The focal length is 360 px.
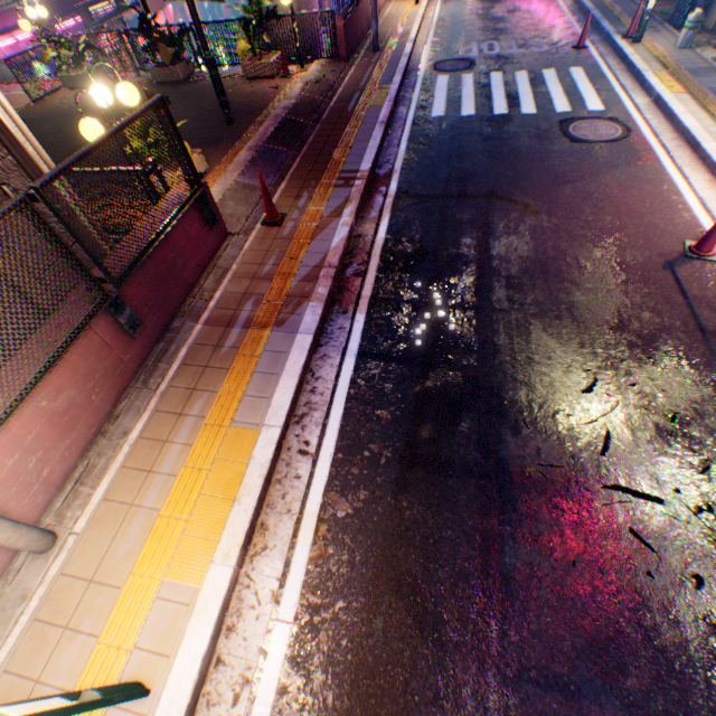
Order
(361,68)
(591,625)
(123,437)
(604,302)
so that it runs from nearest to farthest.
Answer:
(591,625) < (123,437) < (604,302) < (361,68)

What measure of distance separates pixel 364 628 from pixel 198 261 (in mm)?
5236

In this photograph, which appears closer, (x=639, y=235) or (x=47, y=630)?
(x=47, y=630)

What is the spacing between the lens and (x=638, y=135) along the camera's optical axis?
7645mm

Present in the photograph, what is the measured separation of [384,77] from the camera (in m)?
10.9

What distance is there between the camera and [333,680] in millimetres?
2828

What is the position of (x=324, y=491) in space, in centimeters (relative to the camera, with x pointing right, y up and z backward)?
(-34, -139, -373)

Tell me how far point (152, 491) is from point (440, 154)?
8307mm

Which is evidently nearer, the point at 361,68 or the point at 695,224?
the point at 695,224

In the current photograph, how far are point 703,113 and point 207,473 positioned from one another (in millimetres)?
11511

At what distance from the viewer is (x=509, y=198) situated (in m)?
6.68

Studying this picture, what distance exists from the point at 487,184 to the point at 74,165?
6592 mm

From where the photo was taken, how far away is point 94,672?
283cm

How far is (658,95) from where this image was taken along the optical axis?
8305 millimetres

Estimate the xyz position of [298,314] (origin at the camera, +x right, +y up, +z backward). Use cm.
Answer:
(-84, 61, -505)

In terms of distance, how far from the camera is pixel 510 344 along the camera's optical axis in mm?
4648

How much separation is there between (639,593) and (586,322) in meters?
3.08

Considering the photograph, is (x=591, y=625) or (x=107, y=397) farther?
(x=107, y=397)

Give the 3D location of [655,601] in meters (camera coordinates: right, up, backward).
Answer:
(2.43, -1.99, -2.93)

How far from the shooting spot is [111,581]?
10.6 ft

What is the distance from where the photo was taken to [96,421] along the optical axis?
4.09 m

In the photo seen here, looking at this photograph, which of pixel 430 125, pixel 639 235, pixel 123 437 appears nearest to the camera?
pixel 123 437

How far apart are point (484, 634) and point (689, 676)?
145 cm
